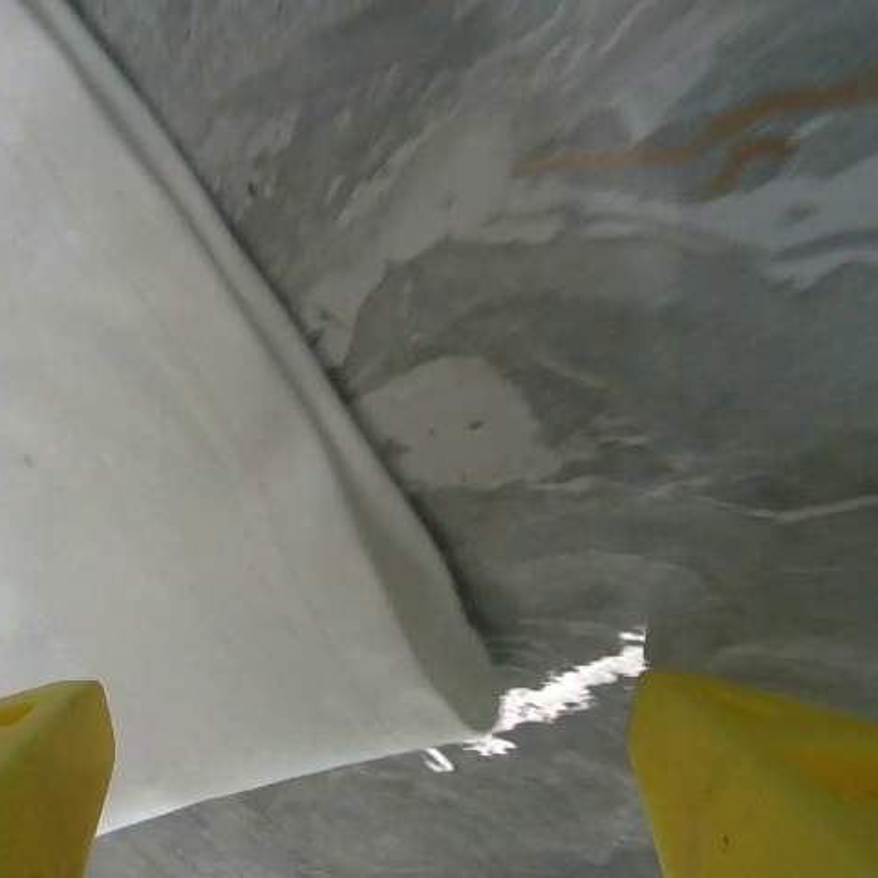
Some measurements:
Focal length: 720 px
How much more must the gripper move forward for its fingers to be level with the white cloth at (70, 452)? 2.2 in
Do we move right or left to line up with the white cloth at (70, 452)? Left
